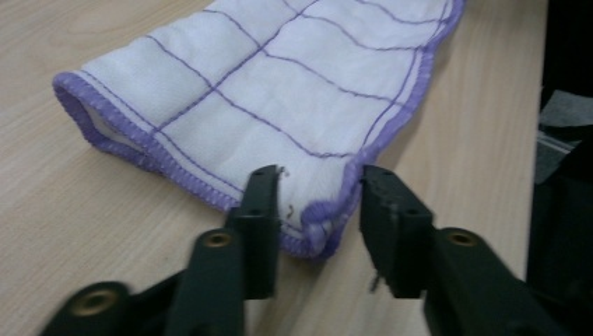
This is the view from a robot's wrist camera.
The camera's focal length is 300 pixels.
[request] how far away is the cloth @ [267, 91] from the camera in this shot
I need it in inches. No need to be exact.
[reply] About 6 inches
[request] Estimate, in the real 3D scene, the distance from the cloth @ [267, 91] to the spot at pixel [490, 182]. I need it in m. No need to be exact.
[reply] About 0.12 meters
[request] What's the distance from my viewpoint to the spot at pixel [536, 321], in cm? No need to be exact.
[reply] About 5 centimeters
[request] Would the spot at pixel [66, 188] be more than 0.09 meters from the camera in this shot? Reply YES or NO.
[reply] YES
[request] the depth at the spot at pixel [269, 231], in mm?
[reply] About 71 millimeters
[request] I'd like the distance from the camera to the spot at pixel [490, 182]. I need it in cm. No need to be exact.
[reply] About 15 centimeters
